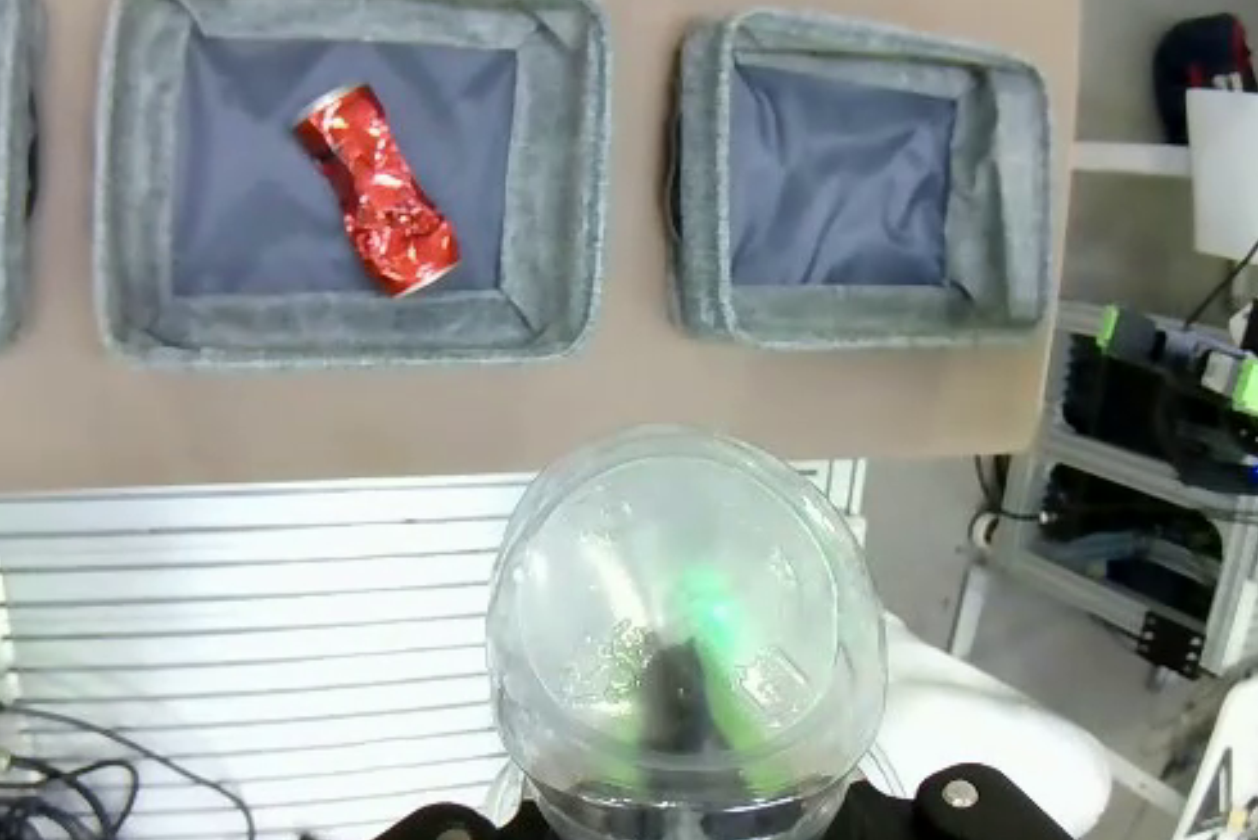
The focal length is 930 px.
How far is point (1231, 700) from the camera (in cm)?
138.6
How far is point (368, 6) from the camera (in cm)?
50.2
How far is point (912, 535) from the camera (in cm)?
192.3
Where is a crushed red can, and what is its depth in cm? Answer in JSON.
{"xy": [401, 237], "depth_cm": 51.9}
